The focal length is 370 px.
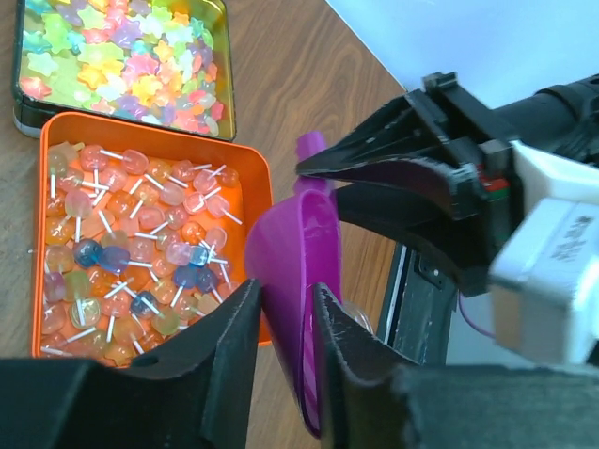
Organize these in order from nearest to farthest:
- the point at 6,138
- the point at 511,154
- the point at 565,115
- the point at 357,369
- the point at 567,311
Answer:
the point at 357,369
the point at 567,311
the point at 511,154
the point at 565,115
the point at 6,138

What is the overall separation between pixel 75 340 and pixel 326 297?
240 mm

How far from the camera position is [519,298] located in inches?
3.95

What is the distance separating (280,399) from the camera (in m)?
0.369

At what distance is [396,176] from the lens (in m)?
0.178

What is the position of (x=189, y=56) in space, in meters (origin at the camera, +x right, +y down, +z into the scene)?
(-0.115, -0.175, 0.383)

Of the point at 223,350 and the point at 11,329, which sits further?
the point at 11,329

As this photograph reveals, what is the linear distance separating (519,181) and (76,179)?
1.019 feet

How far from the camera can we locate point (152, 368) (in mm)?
65

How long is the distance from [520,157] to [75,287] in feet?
0.981

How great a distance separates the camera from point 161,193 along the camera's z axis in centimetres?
34.1

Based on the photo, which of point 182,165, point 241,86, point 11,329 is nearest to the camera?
point 11,329

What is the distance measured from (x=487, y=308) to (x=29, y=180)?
0.696m

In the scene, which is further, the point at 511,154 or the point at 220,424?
the point at 511,154

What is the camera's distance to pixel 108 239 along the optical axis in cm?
30.1

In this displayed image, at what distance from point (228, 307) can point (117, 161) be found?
0.883 feet

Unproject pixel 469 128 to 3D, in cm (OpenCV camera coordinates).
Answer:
(7.7, -4.3, 16.3)

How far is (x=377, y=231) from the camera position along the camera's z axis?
217 mm

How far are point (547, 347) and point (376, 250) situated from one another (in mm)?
417

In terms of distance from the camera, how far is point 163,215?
0.336 metres

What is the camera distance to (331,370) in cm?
6.8

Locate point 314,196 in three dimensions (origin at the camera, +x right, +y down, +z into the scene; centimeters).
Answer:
(0.8, -1.4, 18.7)

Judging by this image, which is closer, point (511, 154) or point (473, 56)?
point (511, 154)
